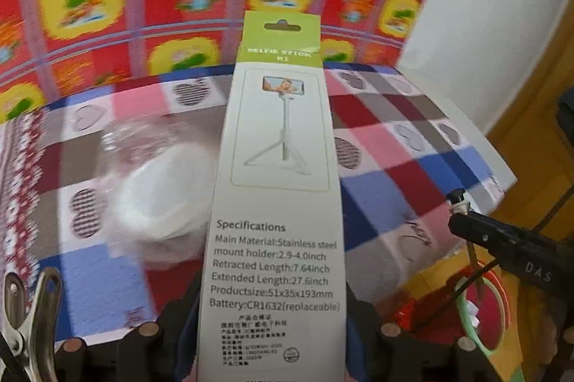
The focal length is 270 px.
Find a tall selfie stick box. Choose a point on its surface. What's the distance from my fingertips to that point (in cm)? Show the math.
Where the fingertips would meet: at (266, 278), depth ≈ 13.1 cm
Tall selfie stick box: at (278, 189), depth ≈ 10.7 cm
Ahead = object depth − fingertip depth = 10.7 − 13.1 = -2.4 cm
Right of the fingertips ≈ 0.5 cm
Down from the fingertips ≈ -4.2 cm
Distance = √(ahead² + right² + down²) = √((-2.4)² + 0.5² + (-4.2)²) = 4.9 cm
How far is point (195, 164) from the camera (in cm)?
24.0
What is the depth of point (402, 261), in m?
0.249
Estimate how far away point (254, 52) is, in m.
0.148
